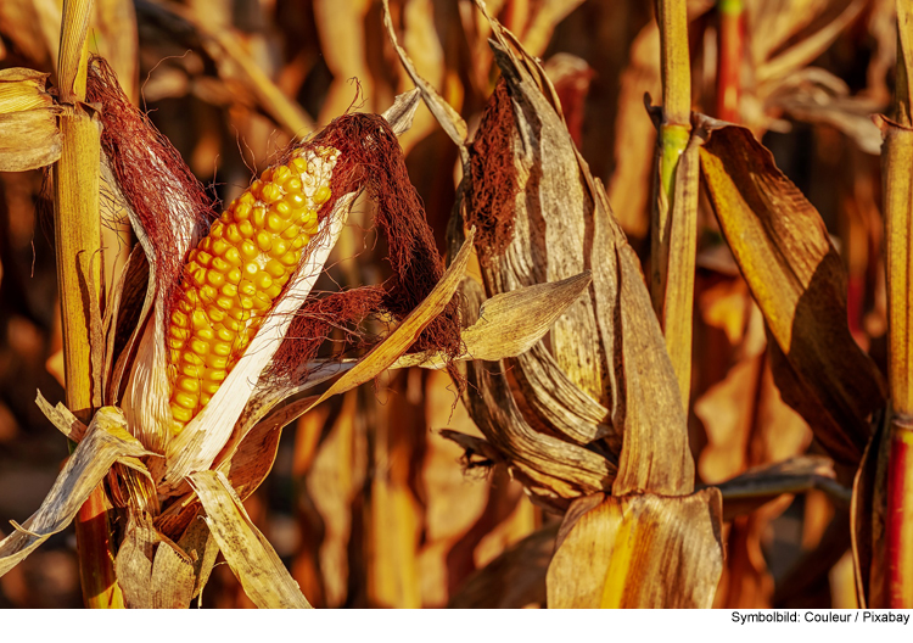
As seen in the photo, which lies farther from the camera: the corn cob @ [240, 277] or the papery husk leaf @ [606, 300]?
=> the papery husk leaf
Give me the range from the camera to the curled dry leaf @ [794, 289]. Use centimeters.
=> 61.7 centimeters
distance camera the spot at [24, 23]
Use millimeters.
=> 692 millimeters
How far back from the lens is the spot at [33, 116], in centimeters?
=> 45.8 centimeters
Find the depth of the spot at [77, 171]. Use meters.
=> 0.462 meters
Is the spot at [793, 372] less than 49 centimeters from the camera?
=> no
